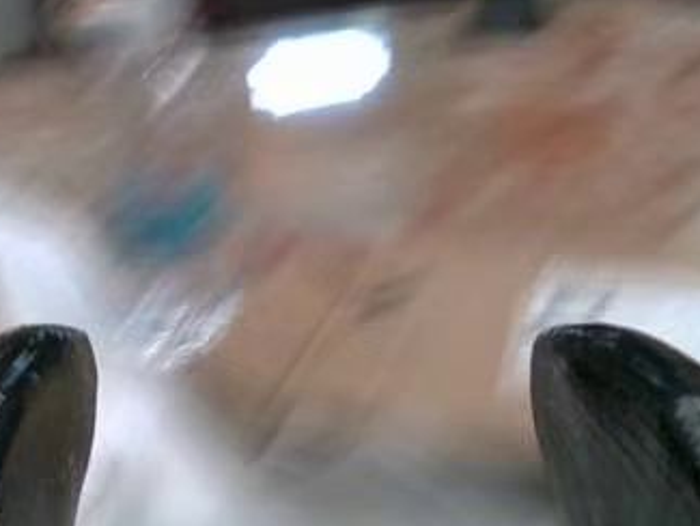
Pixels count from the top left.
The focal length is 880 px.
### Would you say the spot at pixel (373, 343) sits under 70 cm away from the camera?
yes

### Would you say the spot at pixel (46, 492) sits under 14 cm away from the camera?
yes

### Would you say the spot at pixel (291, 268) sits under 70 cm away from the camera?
yes

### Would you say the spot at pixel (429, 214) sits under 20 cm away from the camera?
no

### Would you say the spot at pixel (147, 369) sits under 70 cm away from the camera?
yes

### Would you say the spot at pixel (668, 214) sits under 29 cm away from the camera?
no

